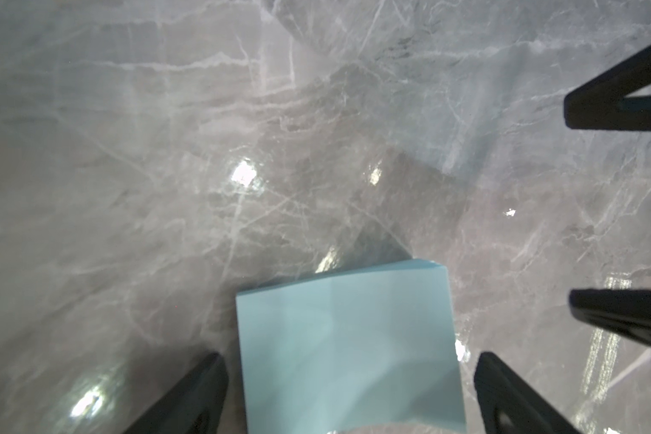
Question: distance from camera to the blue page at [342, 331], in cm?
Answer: 10.5

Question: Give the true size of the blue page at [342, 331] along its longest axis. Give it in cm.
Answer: 7.4

